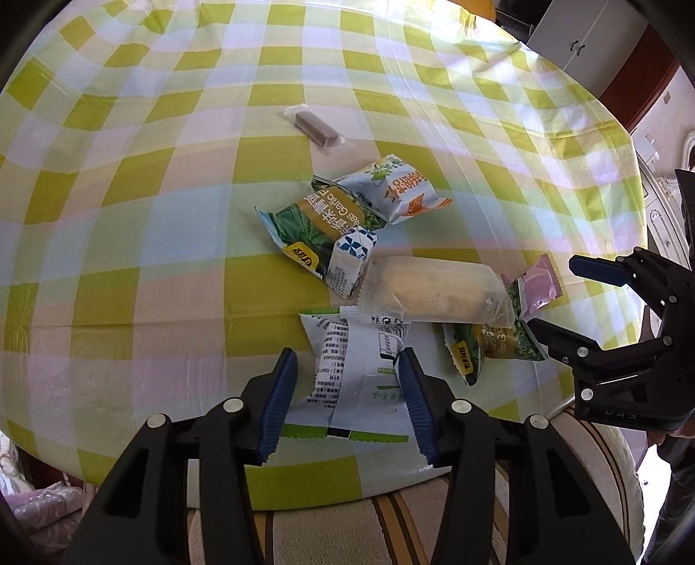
Tell me the distance from the camera to the cake wrapper at pixel (435, 291). Answer: 5.0 inches
From the camera, how far is the white packet at pixel (356, 370)? Answer: 4.0 inches
Which sits further from the lens, the surface at (557, 319) or the surface at (322, 200)? Answer: the surface at (557, 319)
Which is further off, the surface at (173, 427) or the surface at (265, 486)? Answer: the surface at (265, 486)
Which is further off, the surface at (382, 106) or the surface at (359, 399)? Answer: the surface at (382, 106)
Estimate depth: the surface at (231, 144). Answer: 6.8 inches
